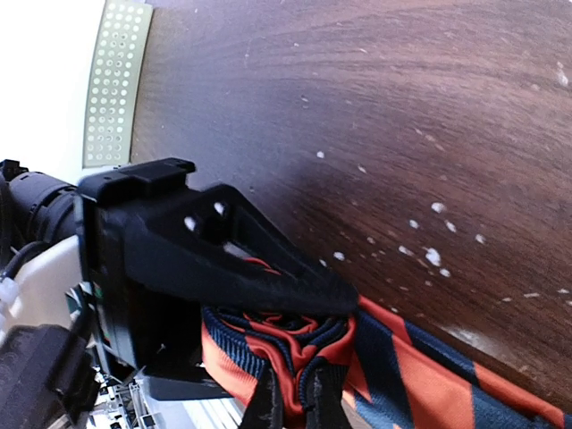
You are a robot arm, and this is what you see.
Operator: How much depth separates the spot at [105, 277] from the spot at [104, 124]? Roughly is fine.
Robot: The spot at [104, 124] sits 30 cm further back.
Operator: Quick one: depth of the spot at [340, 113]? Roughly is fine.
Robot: 11 cm or so.
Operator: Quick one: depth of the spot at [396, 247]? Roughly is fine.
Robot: 10 cm.
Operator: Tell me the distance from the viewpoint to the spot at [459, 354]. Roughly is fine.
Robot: 8 cm or so.
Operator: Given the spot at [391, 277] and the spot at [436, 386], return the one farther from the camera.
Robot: Probably the spot at [391, 277].
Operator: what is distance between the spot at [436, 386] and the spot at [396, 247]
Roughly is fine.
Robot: About 5 cm.
